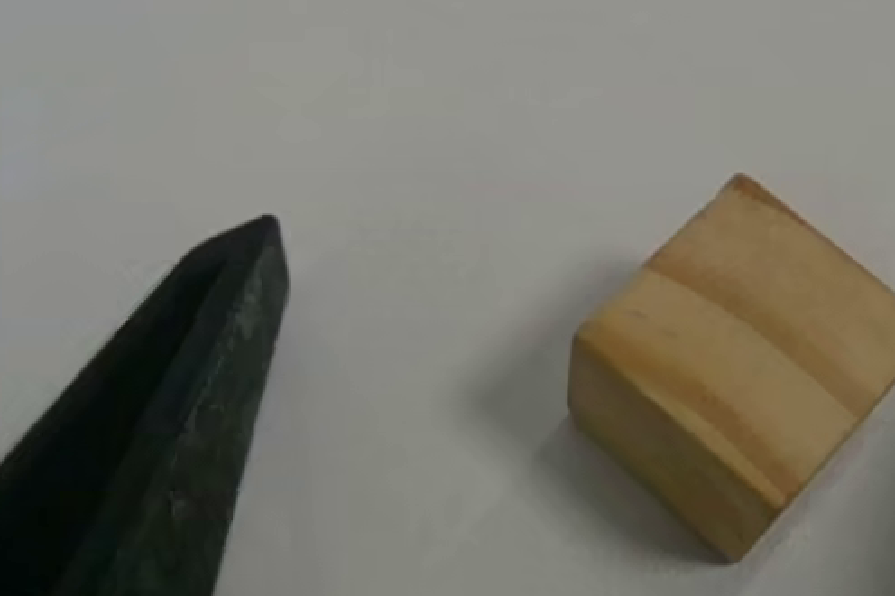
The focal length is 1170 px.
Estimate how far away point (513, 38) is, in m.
0.15
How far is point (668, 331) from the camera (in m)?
0.11
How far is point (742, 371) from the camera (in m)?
0.11
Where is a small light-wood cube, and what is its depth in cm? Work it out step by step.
Position in the image: (751, 344)
Edge pixels: (640, 271), (836, 447)
Span in pixels = √((836 - 640)² + (447 - 271)²) = 263 px
True span ≈ 2.5 cm
Depth = focal length · true span / span in pixels = 1170 · 2.5 / 263 = 11.1 cm
